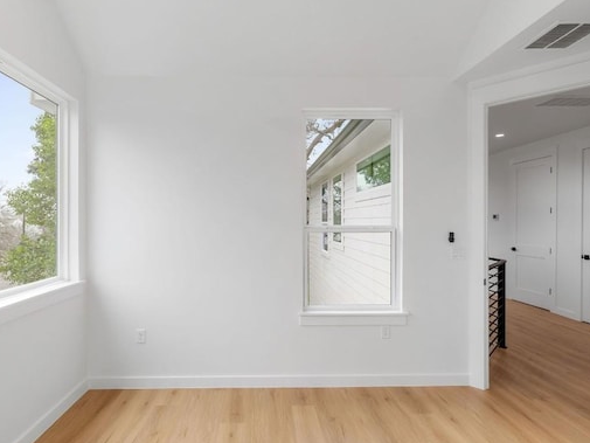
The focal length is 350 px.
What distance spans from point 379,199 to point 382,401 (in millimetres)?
1622

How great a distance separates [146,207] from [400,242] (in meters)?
2.15

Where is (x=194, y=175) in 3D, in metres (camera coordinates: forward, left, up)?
(2.84, 0.84, 0.38)

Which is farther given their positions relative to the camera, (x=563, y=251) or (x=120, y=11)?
(x=563, y=251)

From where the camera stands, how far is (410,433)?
235 centimetres

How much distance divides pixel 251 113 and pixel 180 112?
1.94ft

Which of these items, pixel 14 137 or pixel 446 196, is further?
pixel 446 196

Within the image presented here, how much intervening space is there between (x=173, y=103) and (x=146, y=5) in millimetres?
703

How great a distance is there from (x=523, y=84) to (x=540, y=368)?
2.55m

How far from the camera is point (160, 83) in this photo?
9.22 ft

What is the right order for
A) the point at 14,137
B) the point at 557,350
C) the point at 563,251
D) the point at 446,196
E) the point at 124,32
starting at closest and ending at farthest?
the point at 14,137 → the point at 124,32 → the point at 446,196 → the point at 557,350 → the point at 563,251

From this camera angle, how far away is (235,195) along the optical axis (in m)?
2.88

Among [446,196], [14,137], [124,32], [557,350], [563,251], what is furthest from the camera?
[563,251]

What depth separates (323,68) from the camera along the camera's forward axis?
9.41 ft

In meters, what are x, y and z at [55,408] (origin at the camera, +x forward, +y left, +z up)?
(2.31, 1.66, -1.30)

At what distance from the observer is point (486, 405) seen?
274 cm

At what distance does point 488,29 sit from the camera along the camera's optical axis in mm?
2560

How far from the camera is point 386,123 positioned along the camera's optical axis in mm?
3118

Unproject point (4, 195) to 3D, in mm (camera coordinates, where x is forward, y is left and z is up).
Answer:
(2021, 1795, 159)

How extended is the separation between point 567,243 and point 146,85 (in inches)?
234

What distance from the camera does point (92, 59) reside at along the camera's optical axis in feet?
8.74

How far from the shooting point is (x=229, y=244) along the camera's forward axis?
2880 millimetres
